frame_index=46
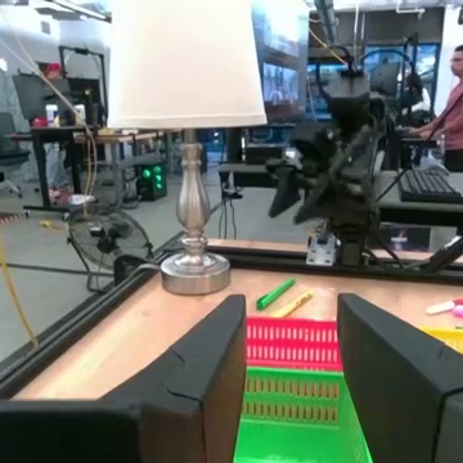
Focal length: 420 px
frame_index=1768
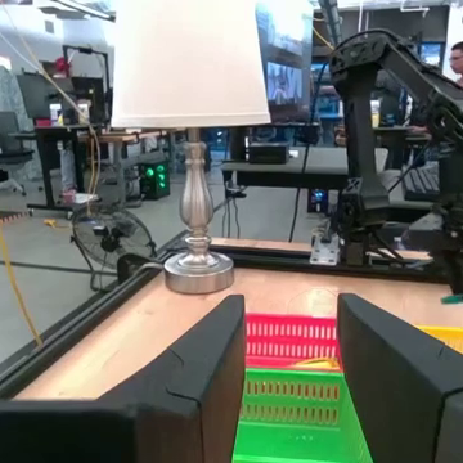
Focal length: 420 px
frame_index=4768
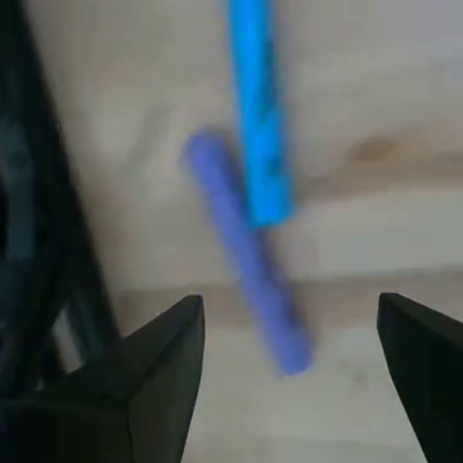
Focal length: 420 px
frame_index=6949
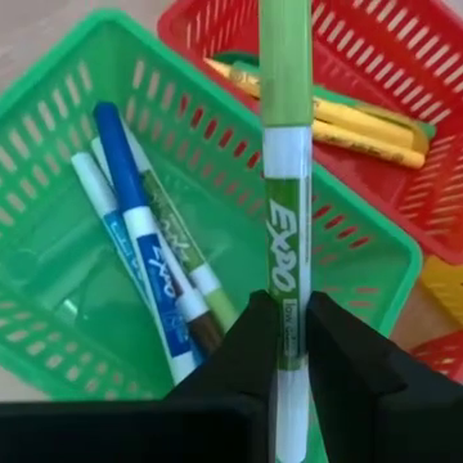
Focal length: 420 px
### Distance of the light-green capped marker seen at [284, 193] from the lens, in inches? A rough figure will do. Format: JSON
{"estimate_in": 3}

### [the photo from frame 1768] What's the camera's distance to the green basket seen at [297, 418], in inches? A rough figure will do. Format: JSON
{"estimate_in": 16}

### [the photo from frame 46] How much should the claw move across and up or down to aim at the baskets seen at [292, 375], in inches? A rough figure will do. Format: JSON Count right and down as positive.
{"right_in": 1, "down_in": 8}

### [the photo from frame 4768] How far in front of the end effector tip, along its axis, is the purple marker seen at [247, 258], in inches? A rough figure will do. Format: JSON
{"estimate_in": 3}

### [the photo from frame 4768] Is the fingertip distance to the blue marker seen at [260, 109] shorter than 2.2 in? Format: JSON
{"estimate": false}

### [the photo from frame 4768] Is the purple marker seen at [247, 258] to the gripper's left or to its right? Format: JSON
{"estimate": "left"}

